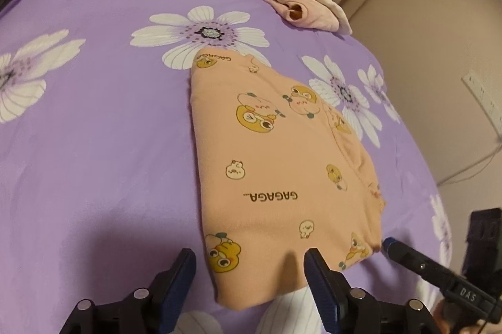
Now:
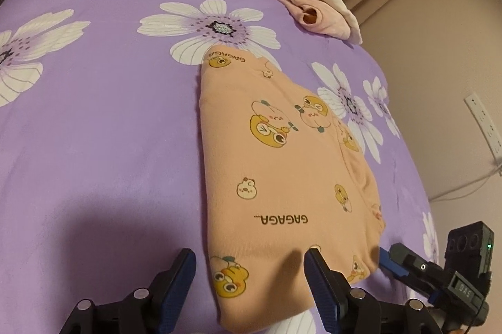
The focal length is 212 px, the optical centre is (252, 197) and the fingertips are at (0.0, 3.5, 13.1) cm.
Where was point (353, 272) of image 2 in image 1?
[352, 248]
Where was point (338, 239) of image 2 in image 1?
[333, 216]
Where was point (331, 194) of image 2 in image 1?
[323, 174]
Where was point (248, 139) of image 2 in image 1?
[235, 127]
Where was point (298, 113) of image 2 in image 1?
[286, 102]
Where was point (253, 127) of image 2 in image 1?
[240, 116]
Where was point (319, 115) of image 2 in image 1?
[308, 103]
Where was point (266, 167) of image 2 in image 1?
[254, 150]
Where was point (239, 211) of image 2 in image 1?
[229, 190]
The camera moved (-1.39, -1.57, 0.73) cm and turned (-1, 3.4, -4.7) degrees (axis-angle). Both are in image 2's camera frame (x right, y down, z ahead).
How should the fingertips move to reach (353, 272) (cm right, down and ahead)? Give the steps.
Match in image 1: (352, 248)
Lens distortion: too large to triangulate
Estimated depth ~ 15.2 cm
Right of the camera ~ 8.2 cm
Down from the camera ~ 6.1 cm
Offset = (right, down, depth) - fingertips = (8.2, 6.1, 15.2) - (0.0, 3.5, 13.1) = (8.2, 2.6, 2.1) cm
Between the fingers? no
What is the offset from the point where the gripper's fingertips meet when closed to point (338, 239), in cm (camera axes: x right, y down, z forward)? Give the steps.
Match in image 1: (333, 216)
Lens distortion: too large to triangulate
Estimated depth ~ 15.0 cm
Right of the camera ~ 6.5 cm
Down from the camera ~ 3.2 cm
Offset = (right, down, depth) - fingertips = (6.5, 3.2, 15.0) - (0.0, 3.5, 13.1) = (6.5, -0.3, 1.9) cm
Between the fingers? no
